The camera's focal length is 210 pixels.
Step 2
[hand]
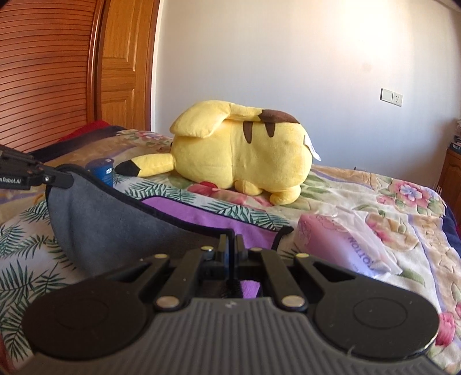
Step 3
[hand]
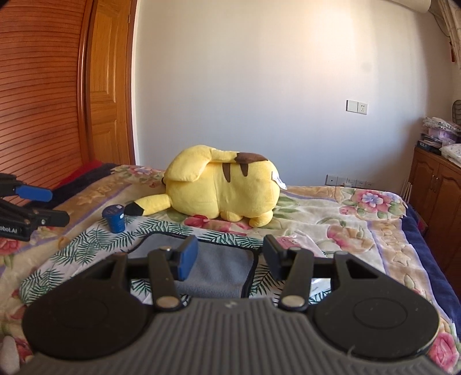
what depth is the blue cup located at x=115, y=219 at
approximately 0.518 meters
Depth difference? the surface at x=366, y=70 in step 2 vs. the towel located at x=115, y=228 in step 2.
approximately 0.848 meters
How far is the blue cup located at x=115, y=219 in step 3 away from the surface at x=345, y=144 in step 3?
approximately 1.501 meters
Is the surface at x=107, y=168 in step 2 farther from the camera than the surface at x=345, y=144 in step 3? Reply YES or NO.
NO
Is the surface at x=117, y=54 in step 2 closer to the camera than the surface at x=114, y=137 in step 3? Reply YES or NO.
YES
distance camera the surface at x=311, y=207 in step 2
approximately 0.486 meters
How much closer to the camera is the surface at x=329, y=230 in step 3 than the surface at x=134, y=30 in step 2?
0.607 meters
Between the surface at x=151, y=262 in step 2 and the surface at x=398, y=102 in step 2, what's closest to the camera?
the surface at x=151, y=262 in step 2
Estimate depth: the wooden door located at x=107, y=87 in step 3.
approximately 1.372 meters
